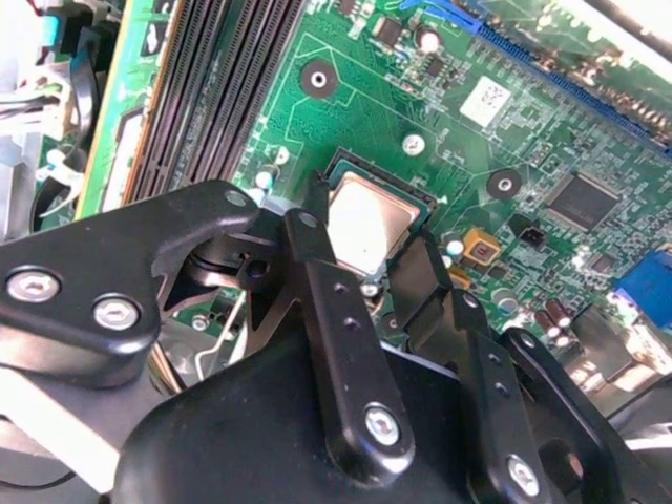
- How far does point (x=330, y=114) lie from the point of view of this shot (m)? Answer in a sentence.
- It's roughly 0.141 m from the lens.
- which of point (x=434, y=485) and point (x=645, y=184) does the camera see from farther away
Answer in a sentence.
- Point (x=645, y=184) is more distant.
- I'm trying to figure out if point (x=420, y=374) or point (x=294, y=68) is closer to the camera. Which? Answer in a sentence.
- I'd say point (x=420, y=374).
- Tell me which of point (x=520, y=190) and point (x=231, y=311) sits nearer to the lens. Tell me briefly.
- point (x=520, y=190)
